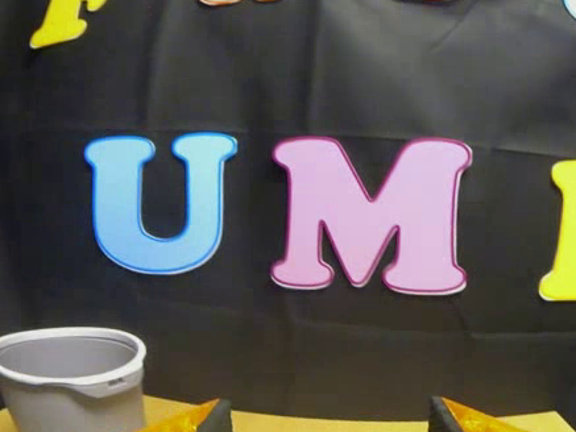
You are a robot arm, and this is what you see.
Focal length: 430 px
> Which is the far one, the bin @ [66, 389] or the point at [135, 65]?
the point at [135, 65]
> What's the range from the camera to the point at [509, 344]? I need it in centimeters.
roughly 73.9cm
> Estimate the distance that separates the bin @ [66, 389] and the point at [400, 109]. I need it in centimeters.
roughly 75.3cm
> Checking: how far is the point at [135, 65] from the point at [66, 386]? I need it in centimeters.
roughly 79.8cm
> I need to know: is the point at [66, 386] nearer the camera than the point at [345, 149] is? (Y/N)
Y
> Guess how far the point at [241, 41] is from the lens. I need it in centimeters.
roughly 84.1cm
